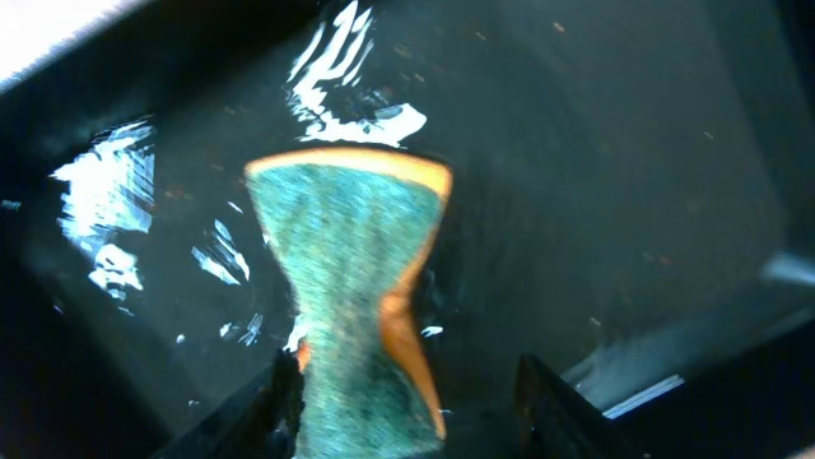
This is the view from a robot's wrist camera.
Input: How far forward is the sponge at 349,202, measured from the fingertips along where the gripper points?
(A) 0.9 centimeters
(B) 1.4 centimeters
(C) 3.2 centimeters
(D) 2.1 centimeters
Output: C
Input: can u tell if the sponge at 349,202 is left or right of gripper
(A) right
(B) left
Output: B
